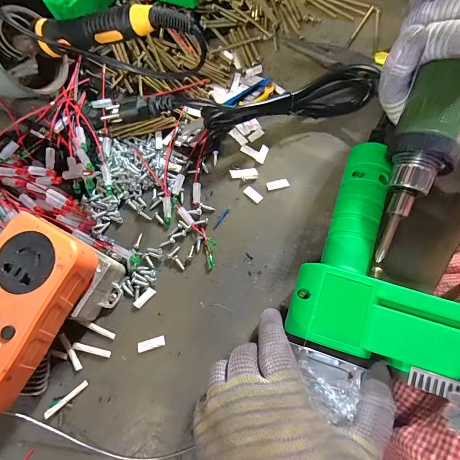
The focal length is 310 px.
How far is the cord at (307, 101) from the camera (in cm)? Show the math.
Edges: (105, 120), (378, 79)
Physical span ≈ 25.8 cm
Apparent span = √((378 - 105)² + (120 - 79)²) = 276 px
Distance from the camera = focal length × physical span / apparent span = 310 × 25.8 / 276 = 29.0 cm
